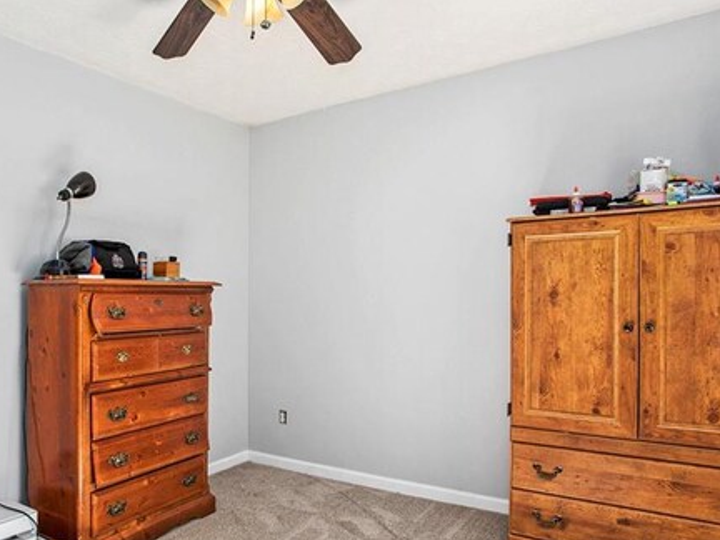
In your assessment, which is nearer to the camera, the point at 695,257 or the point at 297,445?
the point at 695,257

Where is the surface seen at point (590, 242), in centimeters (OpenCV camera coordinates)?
(97, -11, 254)

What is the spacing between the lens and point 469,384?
131 inches

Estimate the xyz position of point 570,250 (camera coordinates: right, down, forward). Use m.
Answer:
(0.90, -0.08, 2.57)

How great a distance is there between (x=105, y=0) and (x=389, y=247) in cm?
204

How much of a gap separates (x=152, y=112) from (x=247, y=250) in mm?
1192

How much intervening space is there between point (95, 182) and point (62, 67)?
1.99 ft

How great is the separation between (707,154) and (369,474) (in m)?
2.51

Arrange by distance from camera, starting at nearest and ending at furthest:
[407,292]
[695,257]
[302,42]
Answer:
[695,257]
[302,42]
[407,292]

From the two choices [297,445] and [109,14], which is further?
[297,445]

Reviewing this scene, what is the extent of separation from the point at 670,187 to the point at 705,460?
1.09 m

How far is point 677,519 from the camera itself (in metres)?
2.34

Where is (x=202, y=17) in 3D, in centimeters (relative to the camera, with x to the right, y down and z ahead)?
(-59, -94, 210)

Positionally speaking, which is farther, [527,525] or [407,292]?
[407,292]

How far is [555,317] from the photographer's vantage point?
2586mm

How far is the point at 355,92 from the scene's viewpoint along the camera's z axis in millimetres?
3631

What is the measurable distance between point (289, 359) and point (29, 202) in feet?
6.47

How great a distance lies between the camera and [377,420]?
361cm

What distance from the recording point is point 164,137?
348 cm

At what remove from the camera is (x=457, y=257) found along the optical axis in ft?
11.1

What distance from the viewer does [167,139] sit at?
351 cm

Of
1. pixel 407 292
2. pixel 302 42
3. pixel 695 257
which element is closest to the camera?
pixel 695 257

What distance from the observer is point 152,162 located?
3.40 m
